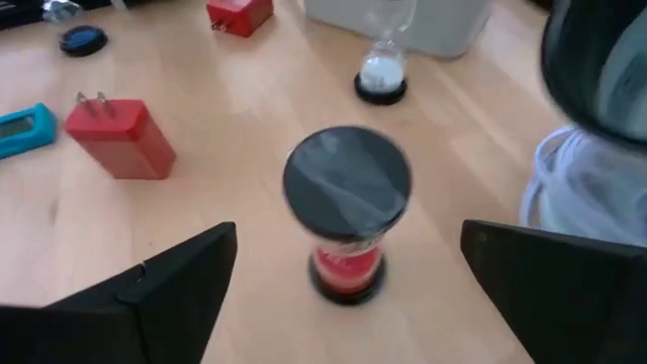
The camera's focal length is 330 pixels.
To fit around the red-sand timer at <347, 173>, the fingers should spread 3.7 cm.
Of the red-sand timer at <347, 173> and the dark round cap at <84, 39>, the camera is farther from the dark round cap.
